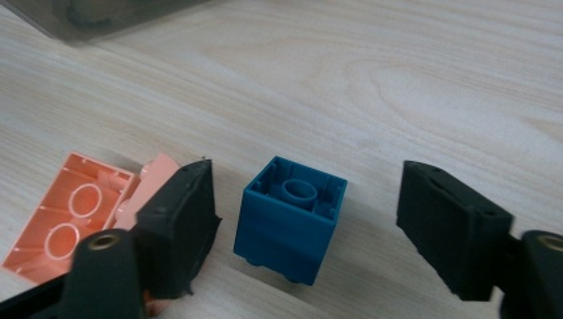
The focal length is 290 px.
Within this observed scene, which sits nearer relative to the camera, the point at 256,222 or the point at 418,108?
the point at 256,222

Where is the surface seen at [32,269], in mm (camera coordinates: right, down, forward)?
(-91, 40, 105)

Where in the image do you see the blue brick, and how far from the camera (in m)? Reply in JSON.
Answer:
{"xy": [290, 219], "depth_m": 0.072}

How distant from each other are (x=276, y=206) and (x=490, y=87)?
124mm

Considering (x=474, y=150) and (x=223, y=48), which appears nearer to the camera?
(x=474, y=150)

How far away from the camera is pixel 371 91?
0.452ft

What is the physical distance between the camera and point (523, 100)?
12.9 cm

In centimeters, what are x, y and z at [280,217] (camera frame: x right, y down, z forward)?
(0.0, 1.5, 7.3)

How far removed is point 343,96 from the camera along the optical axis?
0.453 feet

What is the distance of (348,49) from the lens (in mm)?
146

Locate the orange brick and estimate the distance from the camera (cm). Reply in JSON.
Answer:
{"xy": [71, 217], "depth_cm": 11.2}

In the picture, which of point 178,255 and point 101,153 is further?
point 101,153

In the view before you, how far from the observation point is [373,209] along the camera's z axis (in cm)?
12.0

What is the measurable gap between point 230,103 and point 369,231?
88 millimetres

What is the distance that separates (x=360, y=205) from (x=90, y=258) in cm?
9.6

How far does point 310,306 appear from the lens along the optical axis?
0.362 feet

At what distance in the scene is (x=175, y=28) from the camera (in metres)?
0.162

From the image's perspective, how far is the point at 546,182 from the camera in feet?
0.383
